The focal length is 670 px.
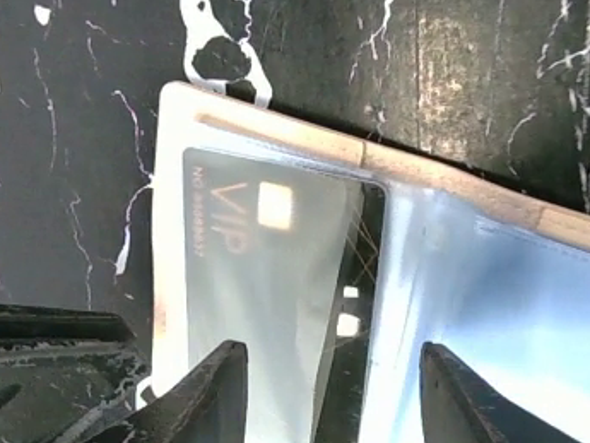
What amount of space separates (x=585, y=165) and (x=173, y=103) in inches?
4.15

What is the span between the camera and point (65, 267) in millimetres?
231

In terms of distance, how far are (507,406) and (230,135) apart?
0.329 ft

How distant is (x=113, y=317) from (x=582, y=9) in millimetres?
149

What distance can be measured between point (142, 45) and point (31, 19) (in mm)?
42

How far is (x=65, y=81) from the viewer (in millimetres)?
204

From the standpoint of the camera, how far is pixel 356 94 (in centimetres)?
15.7

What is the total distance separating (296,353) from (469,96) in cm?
8.1

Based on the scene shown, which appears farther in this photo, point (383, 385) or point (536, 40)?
point (383, 385)

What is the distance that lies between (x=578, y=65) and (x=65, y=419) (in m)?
0.155

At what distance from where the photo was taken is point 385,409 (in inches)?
6.65

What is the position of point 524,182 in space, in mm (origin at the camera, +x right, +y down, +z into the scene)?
(49, -8, 142)

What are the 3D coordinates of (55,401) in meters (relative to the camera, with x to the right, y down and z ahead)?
(-0.064, 0.048, 0.179)

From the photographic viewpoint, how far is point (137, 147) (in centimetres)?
19.7

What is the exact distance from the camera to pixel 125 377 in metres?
0.188

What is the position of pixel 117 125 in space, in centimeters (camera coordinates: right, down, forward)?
(-5.1, -2.7, 19.8)

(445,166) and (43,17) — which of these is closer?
(445,166)

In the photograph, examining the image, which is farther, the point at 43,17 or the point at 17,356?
the point at 43,17

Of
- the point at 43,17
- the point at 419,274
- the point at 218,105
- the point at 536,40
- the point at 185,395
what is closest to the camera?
the point at 185,395

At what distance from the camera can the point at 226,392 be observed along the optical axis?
0.119 metres

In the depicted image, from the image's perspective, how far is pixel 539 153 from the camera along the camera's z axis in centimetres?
13.9

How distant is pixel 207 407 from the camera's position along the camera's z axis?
0.105m

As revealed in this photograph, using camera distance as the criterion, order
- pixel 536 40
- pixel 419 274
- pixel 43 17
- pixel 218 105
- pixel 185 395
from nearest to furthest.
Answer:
1. pixel 185 395
2. pixel 536 40
3. pixel 419 274
4. pixel 218 105
5. pixel 43 17
